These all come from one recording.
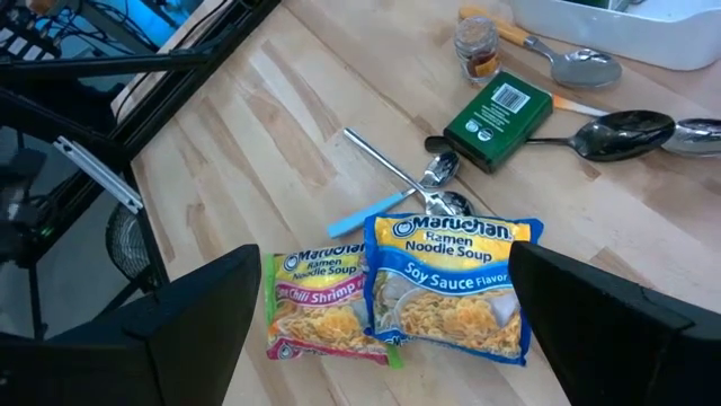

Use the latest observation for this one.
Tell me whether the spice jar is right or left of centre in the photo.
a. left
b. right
b
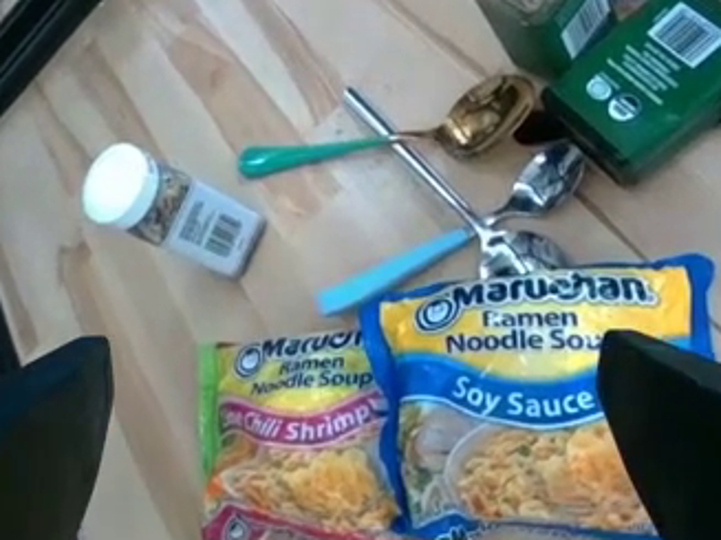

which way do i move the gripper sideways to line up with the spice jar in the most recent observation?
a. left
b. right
a
